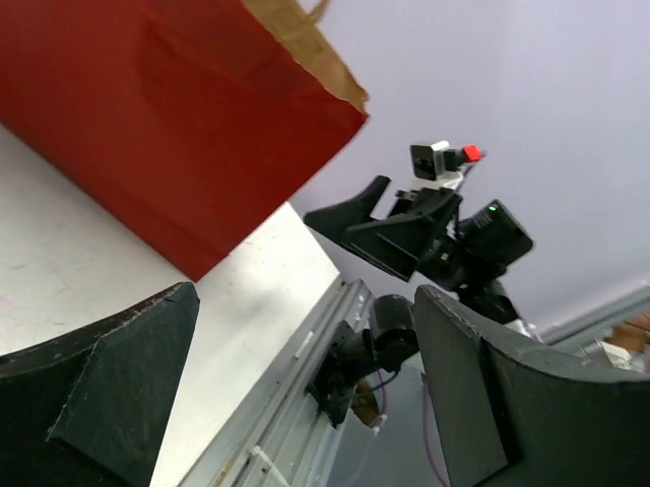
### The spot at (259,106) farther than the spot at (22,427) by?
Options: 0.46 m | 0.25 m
0.25 m

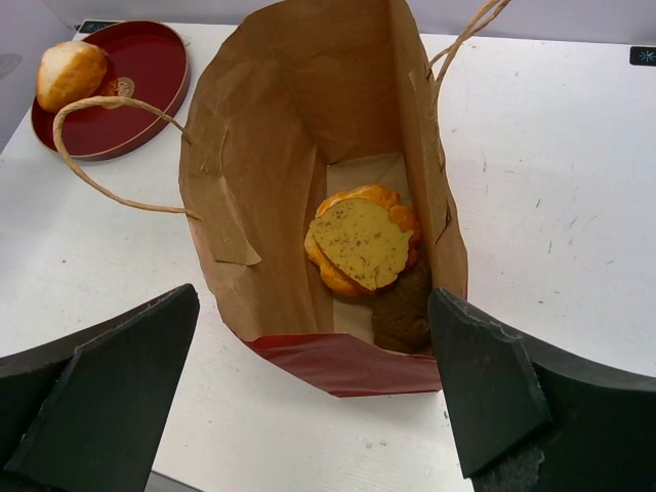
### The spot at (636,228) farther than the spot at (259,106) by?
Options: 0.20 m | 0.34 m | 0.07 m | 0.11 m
0.07 m

